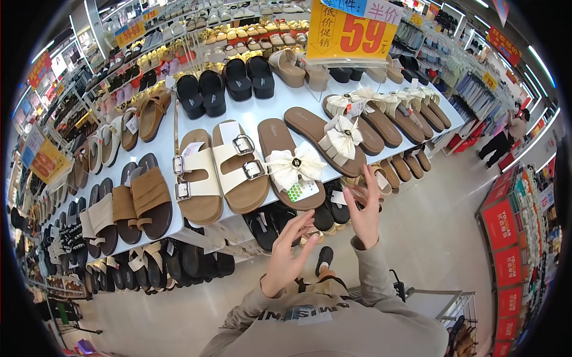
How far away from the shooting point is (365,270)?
363mm

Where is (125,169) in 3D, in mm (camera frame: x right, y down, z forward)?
(-467, -36, 366)

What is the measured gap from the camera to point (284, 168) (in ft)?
1.10

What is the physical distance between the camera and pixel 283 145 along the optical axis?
15.87 inches

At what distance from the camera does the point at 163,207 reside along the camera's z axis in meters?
0.34

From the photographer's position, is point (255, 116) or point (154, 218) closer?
point (154, 218)

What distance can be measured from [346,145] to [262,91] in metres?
0.30

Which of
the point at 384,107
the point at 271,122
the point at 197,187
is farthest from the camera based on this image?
the point at 384,107

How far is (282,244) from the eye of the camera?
30.6cm

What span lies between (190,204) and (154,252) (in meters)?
0.44

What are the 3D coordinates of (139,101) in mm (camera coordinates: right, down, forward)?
(-548, -293, 450)

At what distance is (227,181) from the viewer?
33.9cm

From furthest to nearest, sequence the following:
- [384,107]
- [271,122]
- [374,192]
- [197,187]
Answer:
[384,107]
[271,122]
[374,192]
[197,187]

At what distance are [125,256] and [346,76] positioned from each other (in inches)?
44.88

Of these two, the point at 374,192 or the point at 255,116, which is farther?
the point at 255,116

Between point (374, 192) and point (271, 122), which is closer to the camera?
point (374, 192)

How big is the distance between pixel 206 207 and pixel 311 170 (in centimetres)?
21.5

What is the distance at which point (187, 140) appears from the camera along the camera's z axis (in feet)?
1.29

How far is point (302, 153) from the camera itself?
34.2 centimetres

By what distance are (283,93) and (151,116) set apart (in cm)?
44.9

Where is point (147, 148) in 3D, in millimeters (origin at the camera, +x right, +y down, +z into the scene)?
(-410, -96, 408)

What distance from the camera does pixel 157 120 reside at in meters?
0.43

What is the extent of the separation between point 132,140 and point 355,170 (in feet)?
2.10
